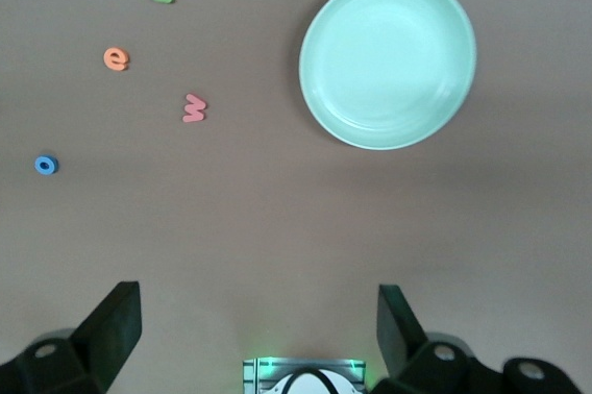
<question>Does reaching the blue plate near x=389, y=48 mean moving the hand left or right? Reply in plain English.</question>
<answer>With the gripper as reference, the blue plate sits to the right.</answer>
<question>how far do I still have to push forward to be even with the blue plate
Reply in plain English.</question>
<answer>Counting only the direction the gripper points, the blue plate is ahead of the jaw tips by 32 cm.</answer>
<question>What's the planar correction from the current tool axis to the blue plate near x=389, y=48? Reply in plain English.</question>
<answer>The sideways and vertical offset from the gripper's axis to the blue plate near x=389, y=48 is 13 cm to the right and 14 cm up.</answer>
